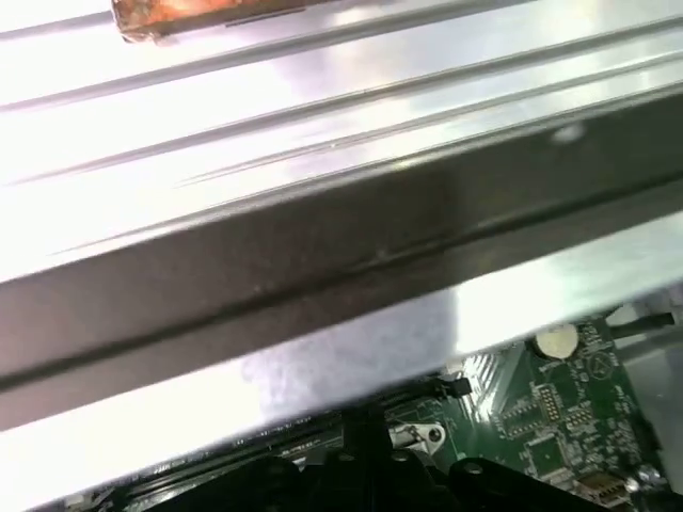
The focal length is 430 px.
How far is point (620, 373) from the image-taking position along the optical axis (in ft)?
0.637

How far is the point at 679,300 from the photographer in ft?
0.716

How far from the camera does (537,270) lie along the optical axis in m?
0.040

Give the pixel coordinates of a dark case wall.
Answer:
[320,267]

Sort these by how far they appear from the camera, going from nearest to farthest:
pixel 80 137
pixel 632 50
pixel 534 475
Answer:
pixel 534 475 → pixel 80 137 → pixel 632 50

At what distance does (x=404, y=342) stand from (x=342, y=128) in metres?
0.199

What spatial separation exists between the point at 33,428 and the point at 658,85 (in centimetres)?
31.6

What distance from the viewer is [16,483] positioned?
3.3 centimetres

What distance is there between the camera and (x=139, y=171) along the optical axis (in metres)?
0.208

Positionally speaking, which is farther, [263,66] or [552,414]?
[263,66]

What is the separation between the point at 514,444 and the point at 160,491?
0.150m

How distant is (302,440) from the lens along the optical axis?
175 mm

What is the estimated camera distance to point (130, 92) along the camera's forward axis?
21.3 centimetres

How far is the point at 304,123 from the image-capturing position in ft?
0.723

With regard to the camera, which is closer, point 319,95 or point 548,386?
point 548,386

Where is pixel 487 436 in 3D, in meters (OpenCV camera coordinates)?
(0.064, 0.077, 0.184)

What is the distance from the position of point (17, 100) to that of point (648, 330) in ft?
1.108

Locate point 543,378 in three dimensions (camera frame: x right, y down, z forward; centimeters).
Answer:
(9.2, 5.3, 19.0)
